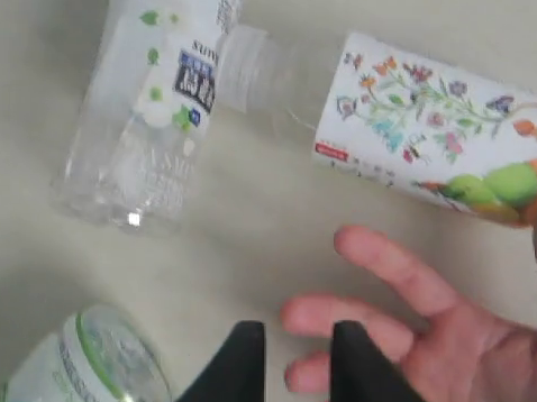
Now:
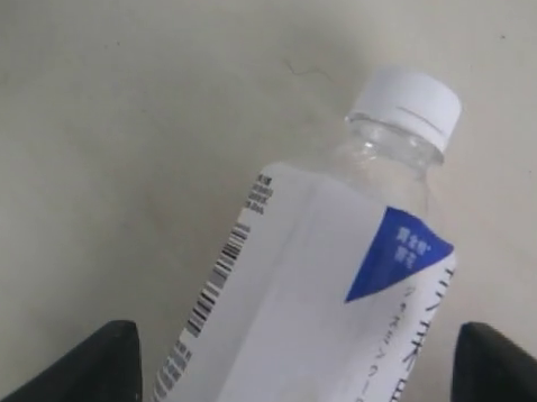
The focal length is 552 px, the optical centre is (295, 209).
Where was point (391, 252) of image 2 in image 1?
out of view
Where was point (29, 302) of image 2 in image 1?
[28, 14]
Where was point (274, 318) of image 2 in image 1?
out of view
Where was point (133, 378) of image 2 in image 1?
on the gripper
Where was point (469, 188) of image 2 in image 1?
out of view
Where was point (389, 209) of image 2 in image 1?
out of view
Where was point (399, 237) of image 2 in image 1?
out of view
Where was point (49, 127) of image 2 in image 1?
out of view
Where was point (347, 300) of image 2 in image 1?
out of view
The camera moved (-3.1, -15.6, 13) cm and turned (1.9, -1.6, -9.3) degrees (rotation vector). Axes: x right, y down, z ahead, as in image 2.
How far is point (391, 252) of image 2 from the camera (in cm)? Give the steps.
Same point in image 1: out of view, so can't triangulate
Depth by eye ≈ 14.1 cm
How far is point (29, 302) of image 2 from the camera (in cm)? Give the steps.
Same point in image 1: (28, 14)
Lens distortion: small
Without the rotation = (28, 14) rotated by (-1.9, 1.6, 9.3) degrees = (82, -2)
Disparity in y = -2 - 302 = -304 px
Pixels from centre = -2 - 209 = -211 px
Depth = (focal length · move down - pixels from centre · move ahead) / disparity = (552 · (-15.6) - (-211) · 13) / (-304) = (-8611.2 - (-2743)) / (-304) = -5868.2 / (-304) = 19.3 cm
